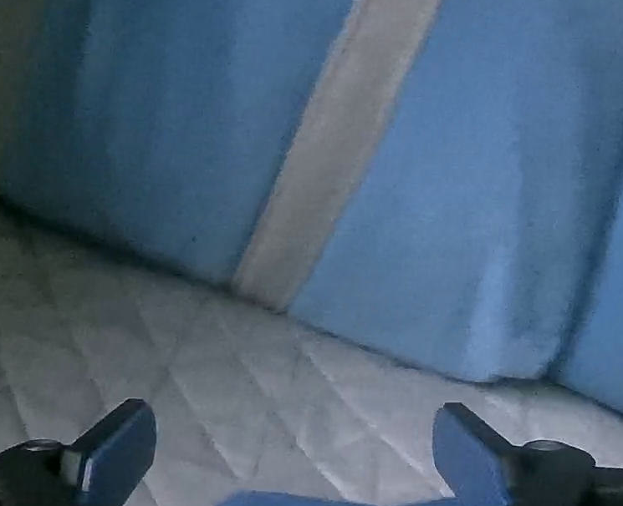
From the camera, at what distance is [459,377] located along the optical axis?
0.401m

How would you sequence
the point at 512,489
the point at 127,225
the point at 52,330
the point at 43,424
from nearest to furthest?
the point at 512,489 → the point at 43,424 → the point at 52,330 → the point at 127,225

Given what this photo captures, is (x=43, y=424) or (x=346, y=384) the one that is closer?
(x=43, y=424)

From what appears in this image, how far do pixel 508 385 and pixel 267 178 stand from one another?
0.712 ft

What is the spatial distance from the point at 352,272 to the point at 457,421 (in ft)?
0.859

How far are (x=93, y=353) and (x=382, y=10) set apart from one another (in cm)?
25.1

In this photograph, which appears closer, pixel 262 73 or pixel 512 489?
pixel 512 489

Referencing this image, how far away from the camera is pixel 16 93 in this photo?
0.335 meters

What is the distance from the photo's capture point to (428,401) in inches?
14.81

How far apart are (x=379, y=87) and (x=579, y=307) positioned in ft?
0.692

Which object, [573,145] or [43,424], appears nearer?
[43,424]

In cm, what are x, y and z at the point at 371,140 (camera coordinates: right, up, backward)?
(3.5, 6.5, -35.4)

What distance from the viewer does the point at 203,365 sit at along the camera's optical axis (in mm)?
346

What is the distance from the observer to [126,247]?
39.3cm

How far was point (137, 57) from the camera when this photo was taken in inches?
13.09

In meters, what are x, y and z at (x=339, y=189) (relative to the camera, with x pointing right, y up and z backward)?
(0.017, 0.037, -0.364)

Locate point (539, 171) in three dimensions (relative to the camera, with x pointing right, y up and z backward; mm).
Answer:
(140, 51, -362)

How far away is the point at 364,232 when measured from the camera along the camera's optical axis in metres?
0.373

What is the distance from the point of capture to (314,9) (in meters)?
0.332

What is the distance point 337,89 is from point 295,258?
10.7 centimetres

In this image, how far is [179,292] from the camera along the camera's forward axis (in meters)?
0.385

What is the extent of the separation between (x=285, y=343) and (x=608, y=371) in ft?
0.789

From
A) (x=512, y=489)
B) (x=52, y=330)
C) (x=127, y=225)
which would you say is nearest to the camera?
(x=512, y=489)
